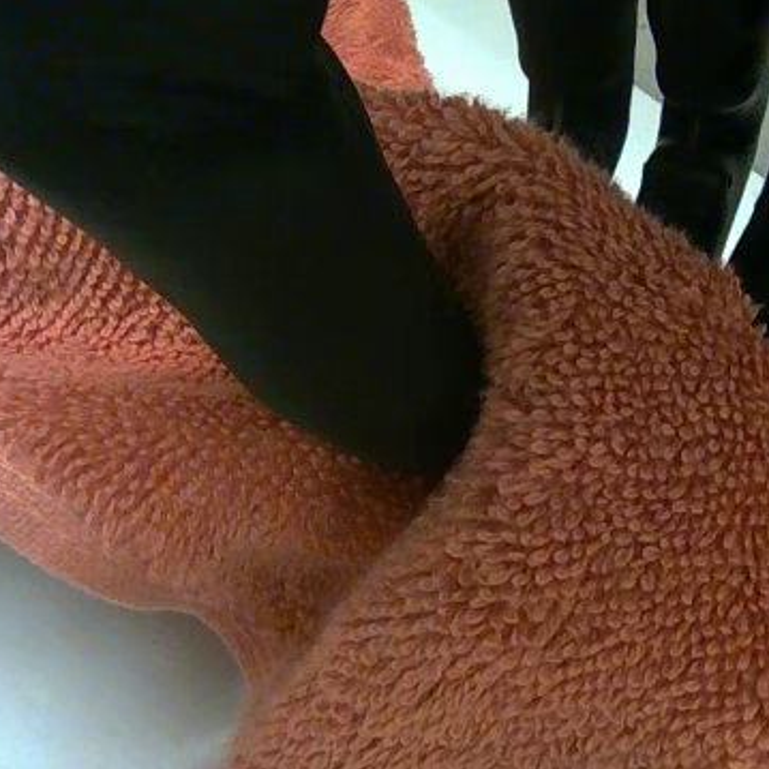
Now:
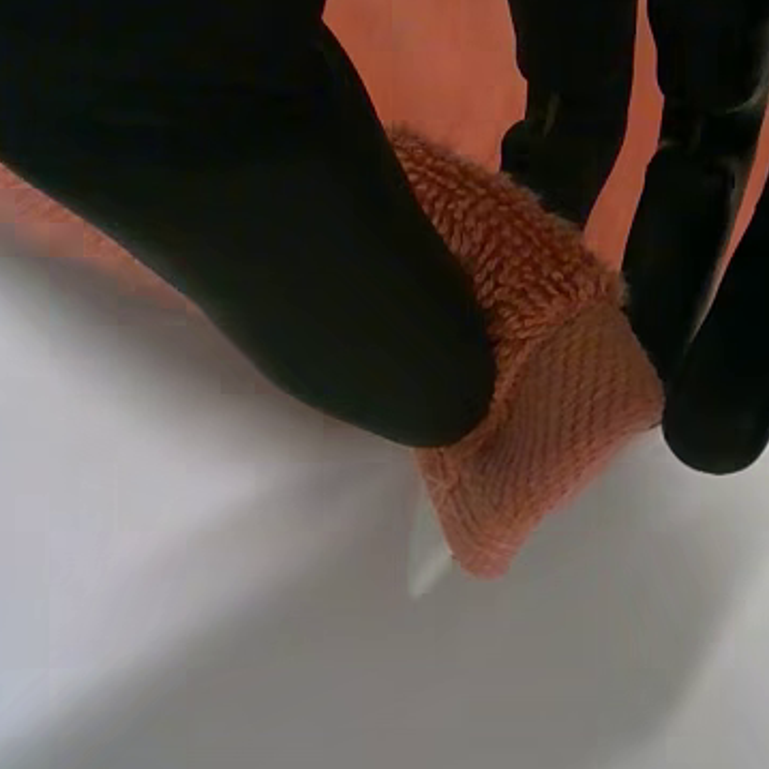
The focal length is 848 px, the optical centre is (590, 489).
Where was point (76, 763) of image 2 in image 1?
out of view
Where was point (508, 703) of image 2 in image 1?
out of view
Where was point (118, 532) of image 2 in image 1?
out of view
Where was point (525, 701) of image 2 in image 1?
out of view
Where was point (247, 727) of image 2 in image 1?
out of view
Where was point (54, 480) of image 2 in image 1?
out of view
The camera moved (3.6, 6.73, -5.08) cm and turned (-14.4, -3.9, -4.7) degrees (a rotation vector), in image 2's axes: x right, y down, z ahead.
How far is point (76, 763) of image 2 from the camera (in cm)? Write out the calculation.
In image 1: out of view, so can't triangulate
Depth ≈ 14.9 cm
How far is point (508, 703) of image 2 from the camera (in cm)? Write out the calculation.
In image 1: out of view, so can't triangulate
Depth ≈ 18.6 cm
